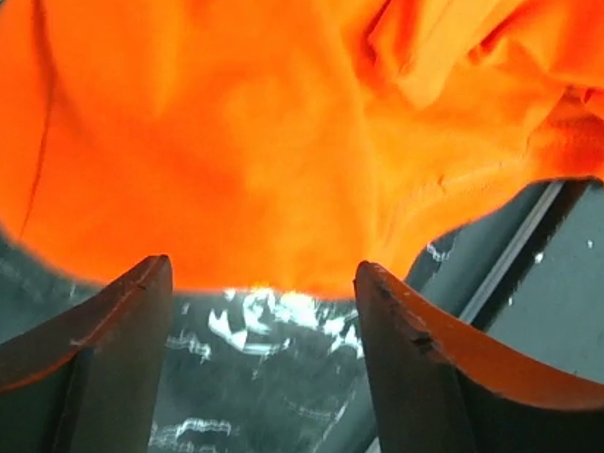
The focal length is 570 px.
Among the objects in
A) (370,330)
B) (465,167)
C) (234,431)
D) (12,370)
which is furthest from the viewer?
(234,431)

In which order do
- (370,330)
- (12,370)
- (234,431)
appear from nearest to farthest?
(12,370)
(370,330)
(234,431)

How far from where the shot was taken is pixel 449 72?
0.681 feet

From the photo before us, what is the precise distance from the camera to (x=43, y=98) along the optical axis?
0.594ft

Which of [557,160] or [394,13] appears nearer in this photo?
[394,13]

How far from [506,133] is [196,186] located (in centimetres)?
13.5

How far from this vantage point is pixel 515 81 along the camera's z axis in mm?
241

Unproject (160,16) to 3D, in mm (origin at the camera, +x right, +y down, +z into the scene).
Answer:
(-47, -69, 183)

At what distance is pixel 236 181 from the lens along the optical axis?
20.1 cm

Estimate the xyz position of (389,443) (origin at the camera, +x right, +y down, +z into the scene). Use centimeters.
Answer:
(1.7, 4.3, 11.5)

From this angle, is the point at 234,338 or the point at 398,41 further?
the point at 234,338

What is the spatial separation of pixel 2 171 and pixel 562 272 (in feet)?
0.824

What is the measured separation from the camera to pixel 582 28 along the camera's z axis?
0.214 meters

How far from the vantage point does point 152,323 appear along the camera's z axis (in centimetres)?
12.8

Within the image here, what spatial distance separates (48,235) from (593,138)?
9.08 inches

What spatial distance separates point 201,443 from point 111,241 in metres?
0.121

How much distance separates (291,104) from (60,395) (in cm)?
14.4

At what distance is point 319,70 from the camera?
0.634 feet

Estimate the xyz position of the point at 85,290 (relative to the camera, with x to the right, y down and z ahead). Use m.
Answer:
(-0.087, 0.026, 0.227)

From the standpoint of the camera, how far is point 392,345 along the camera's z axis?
11.3 centimetres

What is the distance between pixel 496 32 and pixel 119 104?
0.143 m

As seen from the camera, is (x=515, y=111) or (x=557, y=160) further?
(x=557, y=160)

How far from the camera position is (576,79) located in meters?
0.213
